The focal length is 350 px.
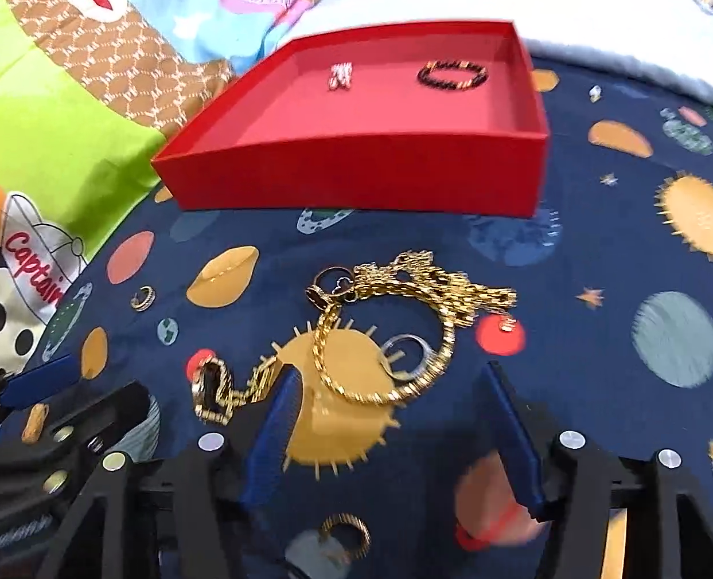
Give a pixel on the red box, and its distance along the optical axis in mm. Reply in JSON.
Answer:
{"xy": [355, 173], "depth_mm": 172}

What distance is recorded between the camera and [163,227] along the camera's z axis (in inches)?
9.35

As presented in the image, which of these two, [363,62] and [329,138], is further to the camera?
[363,62]

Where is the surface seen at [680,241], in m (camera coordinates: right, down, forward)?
(0.175, -0.026, 0.132)

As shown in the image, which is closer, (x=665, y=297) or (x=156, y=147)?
(x=665, y=297)

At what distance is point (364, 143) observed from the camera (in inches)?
6.06

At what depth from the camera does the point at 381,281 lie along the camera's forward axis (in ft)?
0.54

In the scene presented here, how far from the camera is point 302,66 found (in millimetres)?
345

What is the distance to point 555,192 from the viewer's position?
0.557 feet

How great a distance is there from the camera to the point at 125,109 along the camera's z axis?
28.0 cm

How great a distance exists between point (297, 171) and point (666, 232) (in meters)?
0.21

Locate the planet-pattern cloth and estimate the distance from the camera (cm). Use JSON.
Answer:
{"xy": [647, 253], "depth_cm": 13.5}

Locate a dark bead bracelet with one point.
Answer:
(452,74)

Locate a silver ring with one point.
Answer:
(405,353)

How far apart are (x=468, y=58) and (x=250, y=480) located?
0.38m

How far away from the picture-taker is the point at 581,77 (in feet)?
0.81

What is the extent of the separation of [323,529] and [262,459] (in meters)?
0.06

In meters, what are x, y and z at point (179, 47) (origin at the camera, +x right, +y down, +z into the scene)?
(-0.243, -0.312, 0.344)

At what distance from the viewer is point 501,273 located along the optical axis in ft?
0.50

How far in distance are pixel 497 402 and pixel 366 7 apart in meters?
0.52
